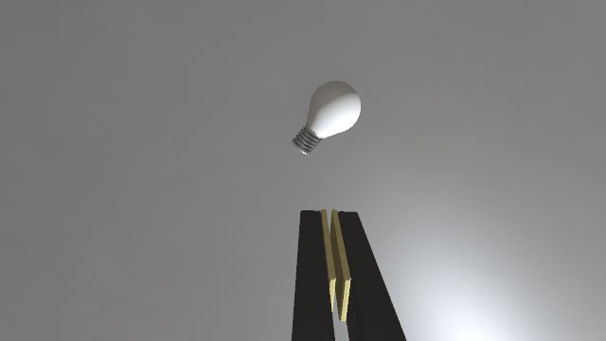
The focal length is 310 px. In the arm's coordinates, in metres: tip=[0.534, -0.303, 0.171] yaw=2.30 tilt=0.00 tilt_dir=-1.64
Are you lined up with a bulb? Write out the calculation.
Bulb: at (329, 114)
Spot straight below the gripper: (314, 129)
Offset right in the picture ≈ 0.009 m
Offset up in the picture ≈ 0.013 m
Picture right, in the arm's axes = (cos(yaw), sin(yaw)) = (cos(2.30), sin(2.30)) = (-0.666, 0.746)
Picture up, in the arm's axes = (-sin(yaw), cos(yaw)) = (-0.746, -0.666)
Move = offset right * picture right + offset up * picture up = 0.009 * (-0.666, 0.746) + 0.013 * (-0.746, -0.666) = (-0.016, -0.002) m
Target = tip + move = (0.534, -0.303) + (-0.016, -0.002) = (0.518, -0.305) m
Length of the move = sqrt((-0.016)^2 + (-0.002)^2) = 0.016 m
Lined up (within 0.02 m)? 0.016 < 0.02, so yes
